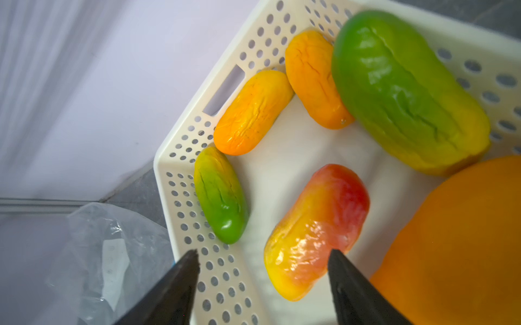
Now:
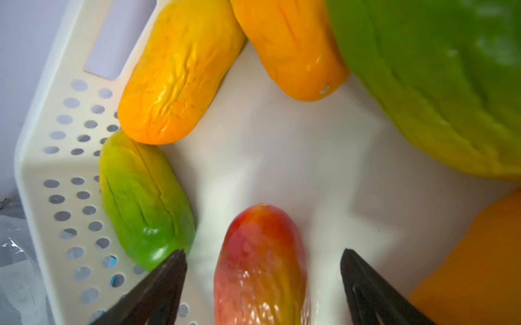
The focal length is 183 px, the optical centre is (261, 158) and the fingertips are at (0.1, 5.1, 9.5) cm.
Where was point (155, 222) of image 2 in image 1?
[227, 202]
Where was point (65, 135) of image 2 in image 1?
[181, 146]
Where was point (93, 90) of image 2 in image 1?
[202, 122]
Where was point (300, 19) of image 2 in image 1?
[329, 86]
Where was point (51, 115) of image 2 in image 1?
[180, 134]
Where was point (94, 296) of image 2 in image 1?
[189, 241]
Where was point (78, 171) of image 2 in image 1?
[180, 170]
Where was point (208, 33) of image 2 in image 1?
[274, 92]
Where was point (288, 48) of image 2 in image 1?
[322, 100]
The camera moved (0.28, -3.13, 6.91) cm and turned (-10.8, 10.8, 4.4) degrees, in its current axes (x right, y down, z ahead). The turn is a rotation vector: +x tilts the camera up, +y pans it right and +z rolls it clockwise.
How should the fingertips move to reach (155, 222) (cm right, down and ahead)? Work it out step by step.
In image 1: (227, 202)
Lens distortion: small
With the camera's turn undone = (227, 202) rotated by (10.8, -10.8, -4.4) degrees = (193, 172)
Shift in y = 172 - 222 = -50 px
Pixels from centre = 172 - 158 = 14 px
Depth = (focal length × move down - pixels from centre × move ahead) / shift = (183 × (-3.13) - 14 × 6.91) / (-50) = (-572.79 - 96.74) / (-50) = -669.53 / (-50) = 13.4 cm
Right of the camera ≈ -7.8 cm
Down from the camera ≈ 4.4 cm
Offset = (right, down, depth) - fingertips = (-7.8, 4.4, 13.4) - (0.1, 5.1, 9.5) = (-7.9, -0.7, 3.9) cm
Would the fingertips close on that exact spot? no
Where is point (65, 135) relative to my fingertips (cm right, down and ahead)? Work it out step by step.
In image 1: (181, 146)
Lens distortion: small
With the camera's turn undone = (181, 146) rotated by (10.8, -10.8, -4.4) degrees = (130, 116)
Shift in x = 130 - 65 = 65 px
Pixels from centre = 130 - 261 = -131 px
Depth = (focal length × move right - pixels from centre × move ahead) / shift = (183 × 0.28 - (-131) × 6.91) / 65 = (51.24 - (-905.21)) / 65 = 956.45 / 65 = 14.7 cm
Right of the camera = (x - centre x) × depth / focal length = (65 - 261) × 14.7 / 183 = -15.7 cm
Down from the camera = (y - centre y) × depth / focal length = (135 - 158) × 14.7 / 183 = -1.8 cm
Offset = (right, down, depth) - fingertips = (-15.7, -1.8, 14.7) - (0.1, 5.1, 9.5) = (-15.8, -6.9, 5.2) cm
Would the fingertips close on that exact spot? no
